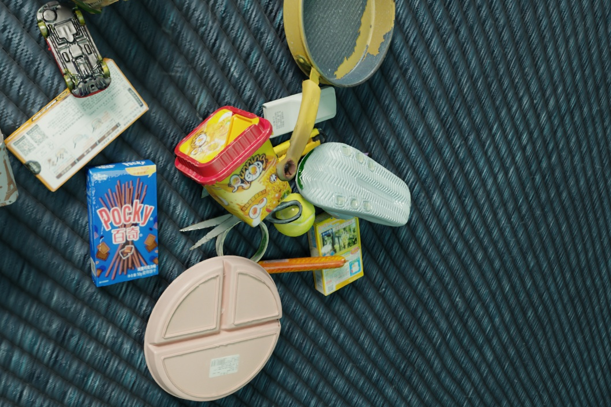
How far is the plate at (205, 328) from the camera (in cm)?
78.3
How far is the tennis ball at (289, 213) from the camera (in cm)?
79.7
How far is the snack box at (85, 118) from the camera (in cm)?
61.6
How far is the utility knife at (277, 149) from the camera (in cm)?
77.4
